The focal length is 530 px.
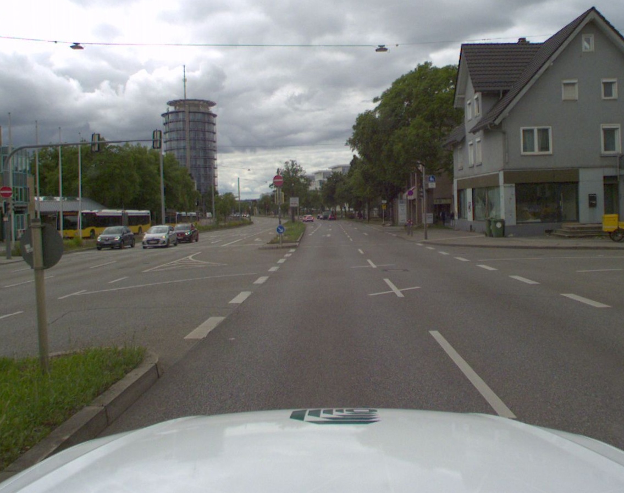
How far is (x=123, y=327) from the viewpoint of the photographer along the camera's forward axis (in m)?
7.72

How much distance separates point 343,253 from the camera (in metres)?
22.4

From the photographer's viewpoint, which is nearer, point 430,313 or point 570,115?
point 430,313

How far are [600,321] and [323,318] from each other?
3869 millimetres

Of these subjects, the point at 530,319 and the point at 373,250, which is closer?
the point at 530,319

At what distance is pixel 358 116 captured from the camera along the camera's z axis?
46.3 m

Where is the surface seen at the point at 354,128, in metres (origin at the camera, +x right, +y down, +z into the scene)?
(4.05, -10.78, 48.30)

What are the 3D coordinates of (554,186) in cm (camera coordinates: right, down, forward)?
(1472, -364, 3163)

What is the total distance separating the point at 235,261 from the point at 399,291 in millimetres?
10508

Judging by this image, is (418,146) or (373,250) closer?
(373,250)

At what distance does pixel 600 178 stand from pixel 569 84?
5.28 m

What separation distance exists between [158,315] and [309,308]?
2.44m

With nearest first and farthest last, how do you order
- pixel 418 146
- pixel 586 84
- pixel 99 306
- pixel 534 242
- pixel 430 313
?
1. pixel 430 313
2. pixel 99 306
3. pixel 534 242
4. pixel 586 84
5. pixel 418 146

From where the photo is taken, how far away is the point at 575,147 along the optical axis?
27.9 m

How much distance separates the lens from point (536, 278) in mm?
12330

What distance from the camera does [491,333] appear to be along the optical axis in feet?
22.4

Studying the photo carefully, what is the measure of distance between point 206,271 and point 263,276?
9.39 feet

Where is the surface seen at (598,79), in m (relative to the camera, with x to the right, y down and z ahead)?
(15.43, -8.87, 27.61)

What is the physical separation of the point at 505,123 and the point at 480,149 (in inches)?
186

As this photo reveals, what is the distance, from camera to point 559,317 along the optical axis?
763cm

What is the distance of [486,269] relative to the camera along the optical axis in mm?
14471

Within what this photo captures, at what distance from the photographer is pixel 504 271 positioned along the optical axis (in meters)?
13.7

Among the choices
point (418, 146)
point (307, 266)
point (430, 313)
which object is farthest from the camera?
point (418, 146)
